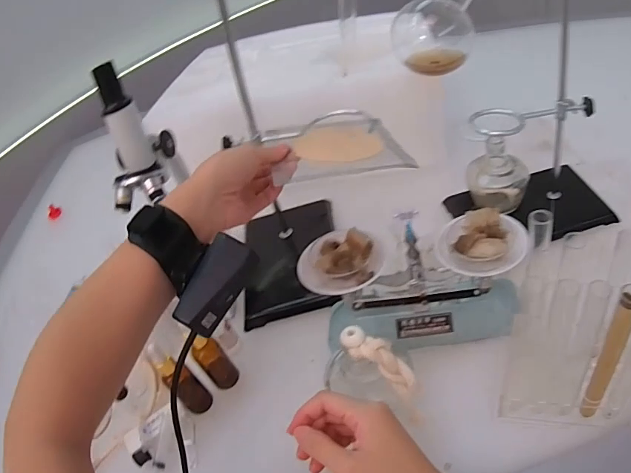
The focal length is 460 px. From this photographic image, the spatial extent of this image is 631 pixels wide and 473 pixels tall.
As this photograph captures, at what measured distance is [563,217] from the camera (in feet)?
1.626

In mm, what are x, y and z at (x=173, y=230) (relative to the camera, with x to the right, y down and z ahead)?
(-99, -4, 305)

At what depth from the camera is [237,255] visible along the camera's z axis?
12.35 inches

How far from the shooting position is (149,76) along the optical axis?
3.673 feet

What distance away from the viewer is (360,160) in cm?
39.7

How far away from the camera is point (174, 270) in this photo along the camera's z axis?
30.8 centimetres

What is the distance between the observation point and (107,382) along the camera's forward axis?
0.263m

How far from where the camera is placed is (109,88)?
0.427 metres

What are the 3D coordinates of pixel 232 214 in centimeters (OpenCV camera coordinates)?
(-6.5, -1.7, 35.2)

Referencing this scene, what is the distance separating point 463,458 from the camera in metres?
0.332

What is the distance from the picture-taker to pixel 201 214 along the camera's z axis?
32.8 cm

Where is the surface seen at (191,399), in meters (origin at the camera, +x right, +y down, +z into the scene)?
(-0.132, 0.164, 0.437)
